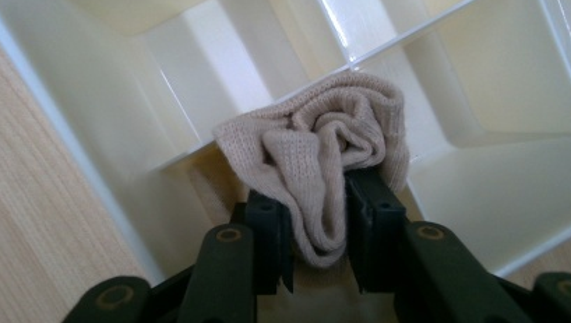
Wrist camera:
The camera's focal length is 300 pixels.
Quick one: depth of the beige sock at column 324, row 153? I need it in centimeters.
8.3 cm
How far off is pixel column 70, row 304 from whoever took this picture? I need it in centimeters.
13.5 cm
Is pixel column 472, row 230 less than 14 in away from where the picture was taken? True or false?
true
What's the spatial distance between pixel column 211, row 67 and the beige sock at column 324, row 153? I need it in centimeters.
7.5 cm
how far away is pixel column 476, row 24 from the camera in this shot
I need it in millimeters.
128 mm
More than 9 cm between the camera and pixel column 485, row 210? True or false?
true
